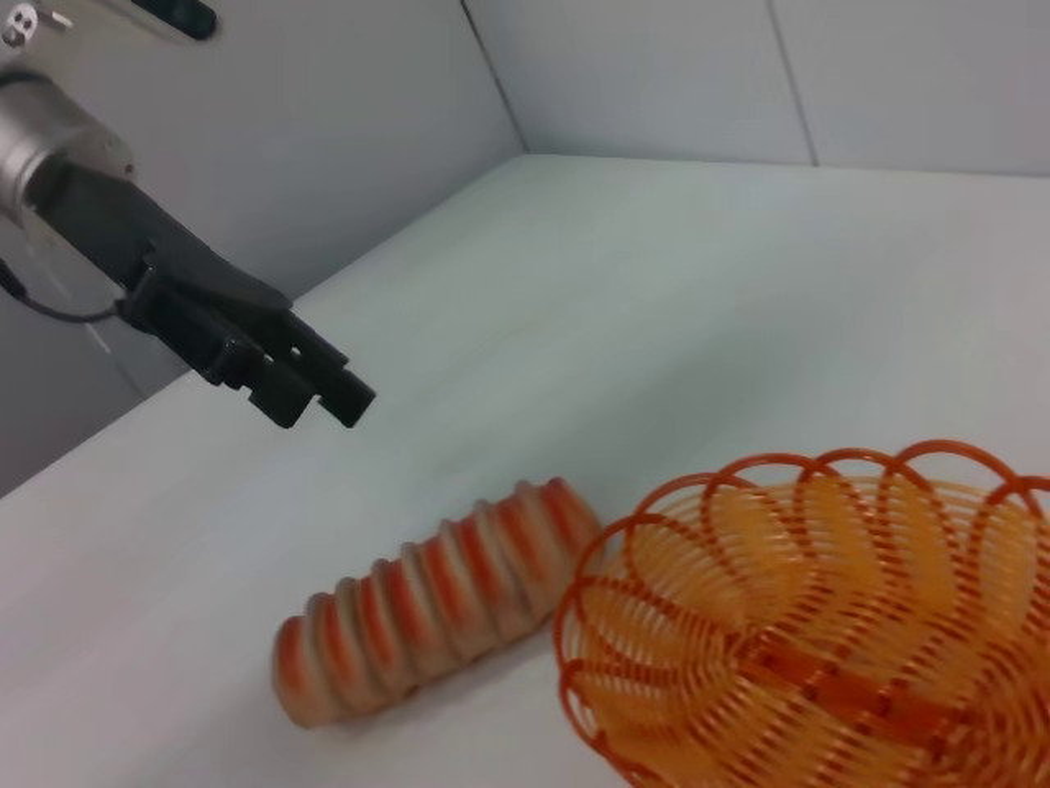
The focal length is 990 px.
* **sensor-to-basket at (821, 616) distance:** 0.329 m
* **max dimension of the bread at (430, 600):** 0.142 m
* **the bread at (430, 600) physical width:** 0.056 m
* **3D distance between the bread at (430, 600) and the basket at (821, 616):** 0.145 m
